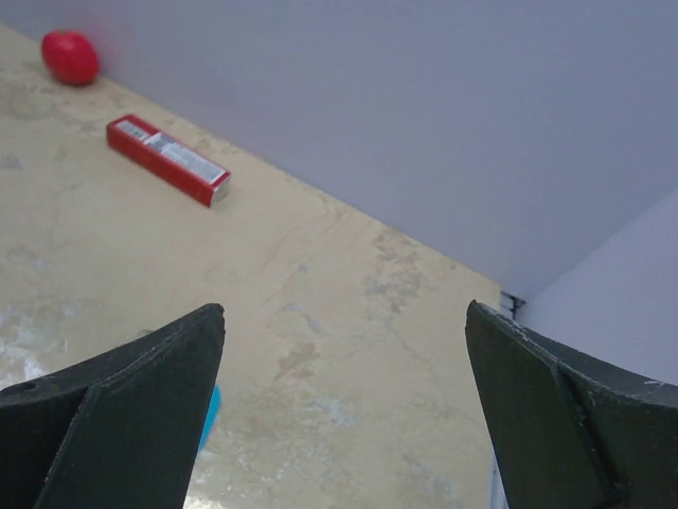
The width across the red box at (132, 137) works out to 6 cm.
The estimated depth of the red box at (132, 137) from the camera is 61 cm.
The estimated length of the red box at (132, 137) is 19 cm.
